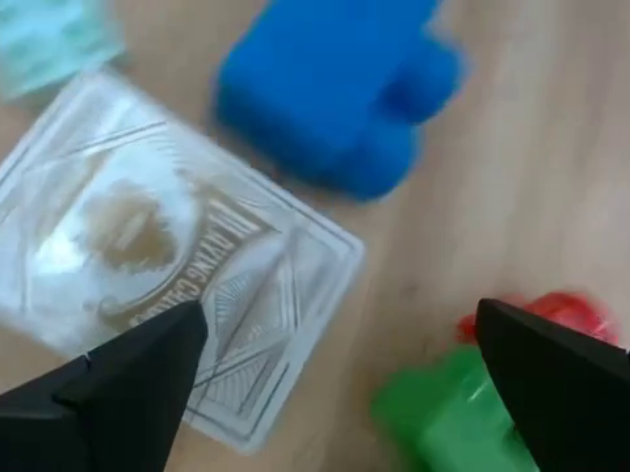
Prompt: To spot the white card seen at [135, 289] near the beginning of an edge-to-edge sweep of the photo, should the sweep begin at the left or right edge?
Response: left

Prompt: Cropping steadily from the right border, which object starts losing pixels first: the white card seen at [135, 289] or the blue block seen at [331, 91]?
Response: the blue block

